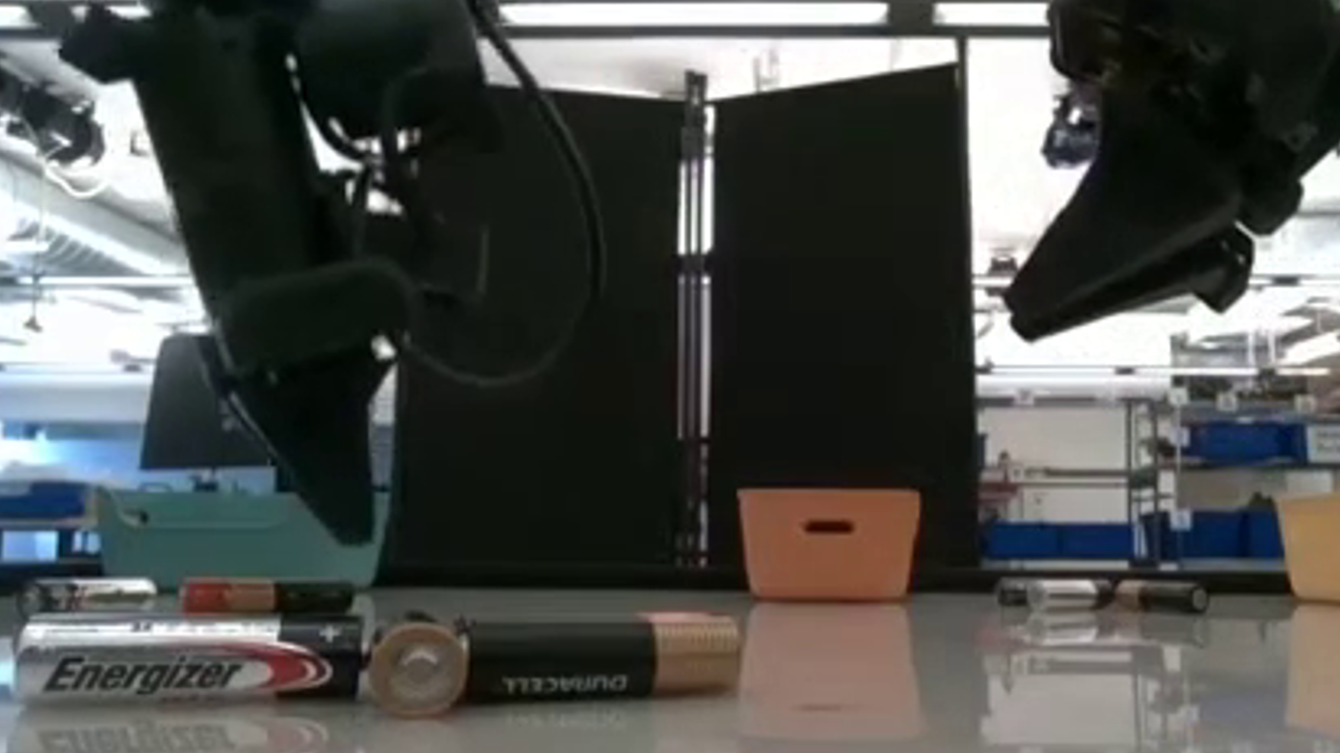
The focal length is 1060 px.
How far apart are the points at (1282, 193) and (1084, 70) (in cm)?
9.2
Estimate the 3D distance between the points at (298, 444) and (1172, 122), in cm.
32.8
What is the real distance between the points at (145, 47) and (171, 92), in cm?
1.9
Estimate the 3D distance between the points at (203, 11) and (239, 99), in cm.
4.3
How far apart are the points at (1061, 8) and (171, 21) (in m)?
0.326
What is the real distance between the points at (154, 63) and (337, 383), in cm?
13.3
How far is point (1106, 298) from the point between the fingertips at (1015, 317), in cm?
3.5
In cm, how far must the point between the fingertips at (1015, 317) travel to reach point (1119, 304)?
3.9
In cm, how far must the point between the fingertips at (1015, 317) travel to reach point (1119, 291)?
4.0
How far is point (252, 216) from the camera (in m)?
0.400
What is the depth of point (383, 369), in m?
0.409
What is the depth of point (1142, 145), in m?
0.345
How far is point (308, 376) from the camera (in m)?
0.387
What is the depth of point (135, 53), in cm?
39.6
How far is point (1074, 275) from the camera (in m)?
0.349
